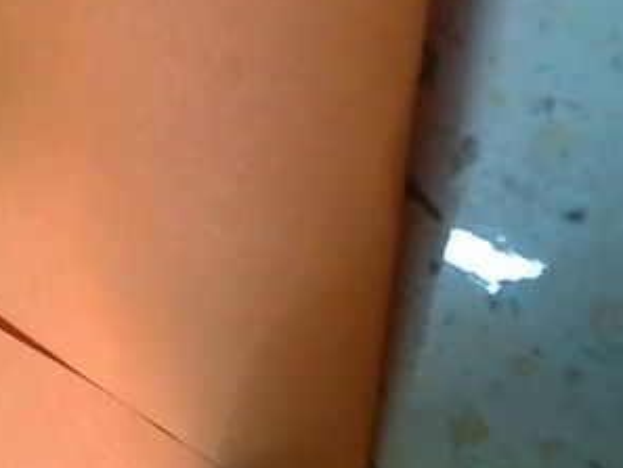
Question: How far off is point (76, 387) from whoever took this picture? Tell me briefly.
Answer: Along the camera's viewing axis, point (76, 387) is 10.5 cm out.

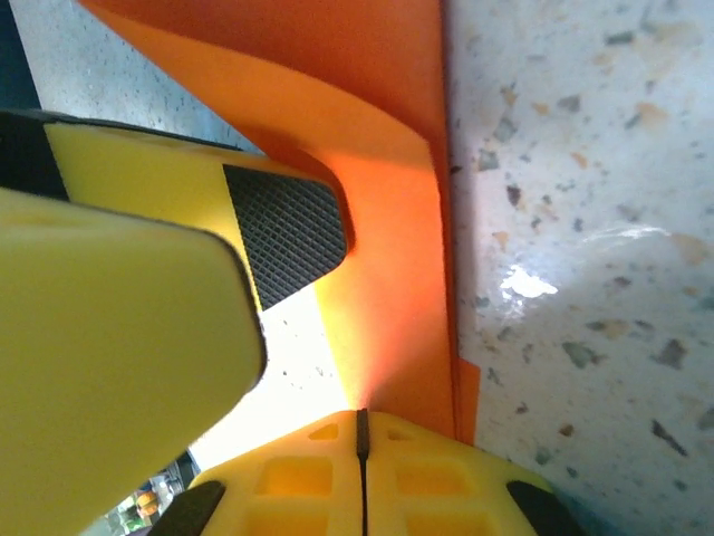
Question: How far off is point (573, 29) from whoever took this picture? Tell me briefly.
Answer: Along the camera's viewing axis, point (573, 29) is 4.4 cm out.

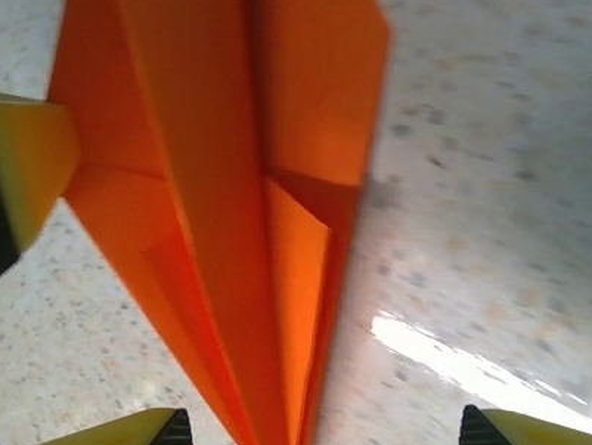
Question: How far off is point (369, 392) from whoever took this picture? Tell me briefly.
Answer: Along the camera's viewing axis, point (369, 392) is 15.3 cm out.

